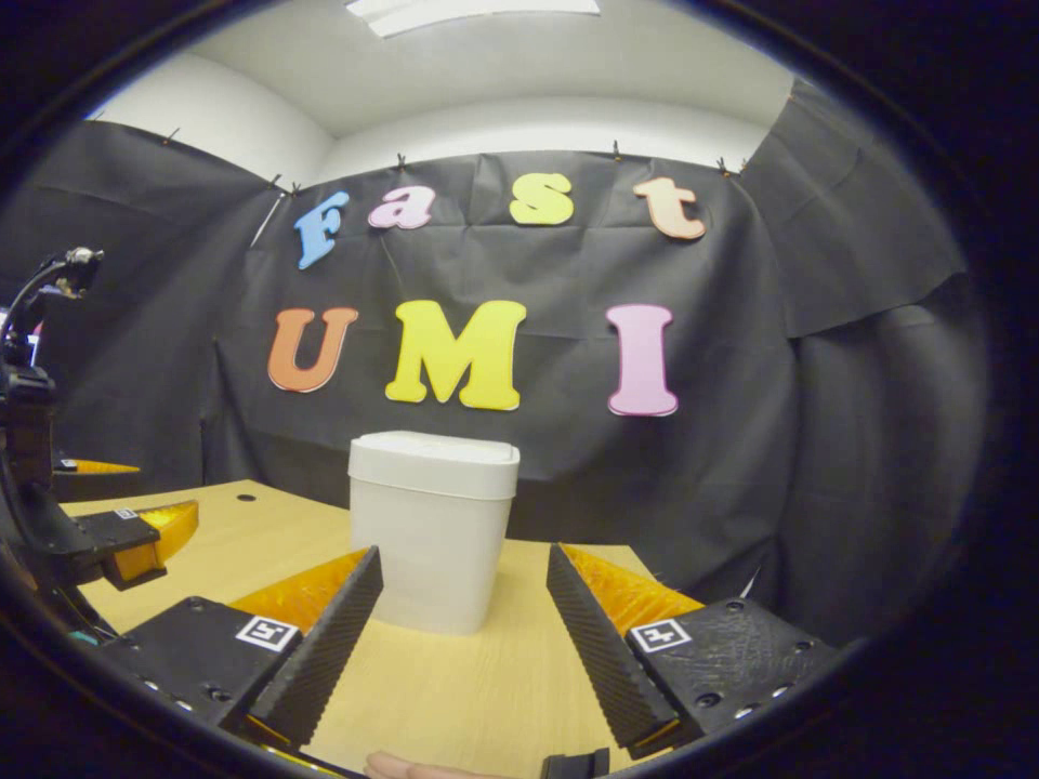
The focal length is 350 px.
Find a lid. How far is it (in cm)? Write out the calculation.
Pixel: (402, 458)
Endpoints: (349, 453), (517, 473)
Size in pixels = √((517 - 349)² + (473 - 453)²) = 169 px
Actual size ≈ 18.7 cm
Distance from the camera = focal length · actual size / size in pixels = 350 · 18.7 / 169 = 38.7 cm
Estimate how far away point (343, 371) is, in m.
0.912
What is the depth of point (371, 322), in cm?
91.7
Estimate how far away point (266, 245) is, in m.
1.031
